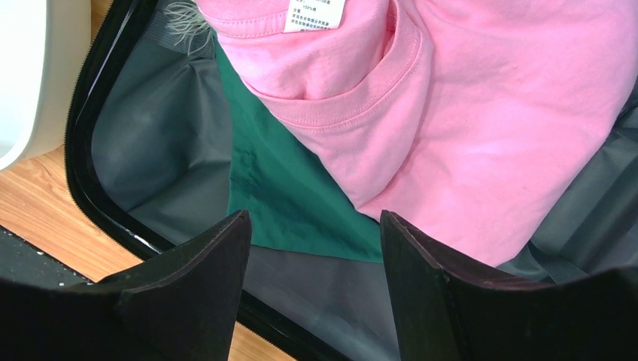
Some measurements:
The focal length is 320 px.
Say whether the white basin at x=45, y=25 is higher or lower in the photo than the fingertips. The white basin at x=45, y=25 is higher in the photo.
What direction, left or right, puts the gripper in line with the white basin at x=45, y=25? From the hand's current position, the white basin at x=45, y=25 is to the left.
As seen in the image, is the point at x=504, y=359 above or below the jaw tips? The point at x=504, y=359 appears below the jaw tips in the image.
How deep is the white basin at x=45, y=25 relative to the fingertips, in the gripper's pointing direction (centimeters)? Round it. Counting only the direction the gripper points, the white basin at x=45, y=25 is ahead of the jaw tips by 18 centimeters.
